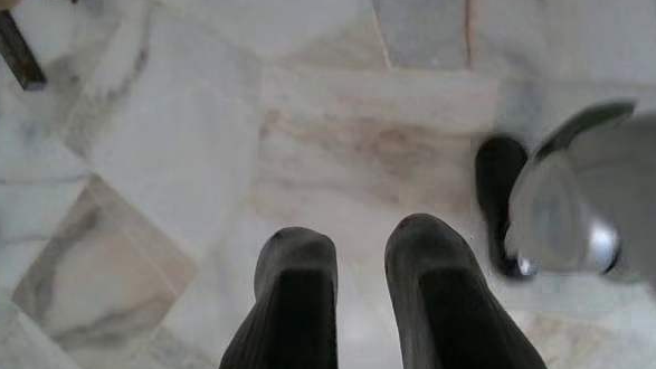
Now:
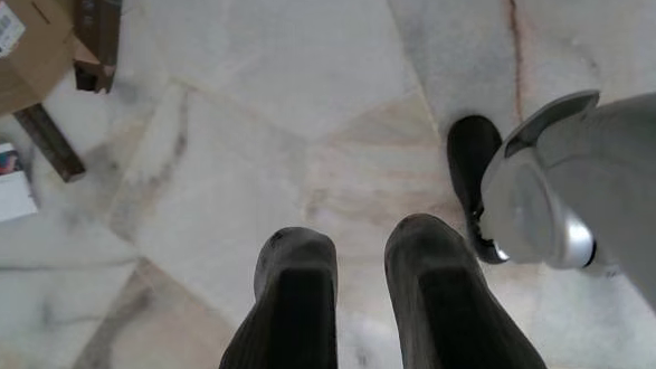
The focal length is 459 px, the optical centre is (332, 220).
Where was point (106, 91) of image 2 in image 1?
[73, 0]
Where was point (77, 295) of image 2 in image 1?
[28, 213]
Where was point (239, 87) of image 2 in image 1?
[202, 3]
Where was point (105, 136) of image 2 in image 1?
[69, 47]
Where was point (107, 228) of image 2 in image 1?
[63, 143]
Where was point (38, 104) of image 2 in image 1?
[5, 11]
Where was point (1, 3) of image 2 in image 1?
out of view
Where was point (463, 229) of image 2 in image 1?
[407, 159]
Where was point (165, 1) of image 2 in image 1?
out of view
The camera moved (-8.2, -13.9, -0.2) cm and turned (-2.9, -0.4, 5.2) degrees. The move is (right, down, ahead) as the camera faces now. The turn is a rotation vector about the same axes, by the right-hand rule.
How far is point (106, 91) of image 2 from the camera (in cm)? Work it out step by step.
Match in image 1: (73, 0)
Lens distortion: small
Without the rotation = (73, 0) rotated by (2.9, 0.4, -5.2) degrees = (51, -3)
Parallax in y = -3 - 91 = -94 px
Pixels from centre = -3 - 220 = -223 px
Depth = (focal length · move down - pixels from centre · move ahead) / parallax = (459 · (-13.9) - (-223) · (-0.2)) / (-94) = (-6380.1 - 44.6) / (-94) = -6424.7 / (-94) = 68.3 cm
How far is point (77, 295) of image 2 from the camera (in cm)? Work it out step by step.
Match in image 1: (28, 213)
Lens distortion: small
Without the rotation = (28, 213) rotated by (2.9, 0.4, -5.2) degrees = (32, 217)
Parallax in y = 217 - 295 = -78 px
Pixels from centre = 217 - 220 = -3 px
Depth = (focal length · move down - pixels from centre · move ahead) / parallax = (459 · (-13.9) - (-3) · (-0.2)) / (-78) = (-6380.1 - 0.6) / (-78) = -6380.7 / (-78) = 81.8 cm
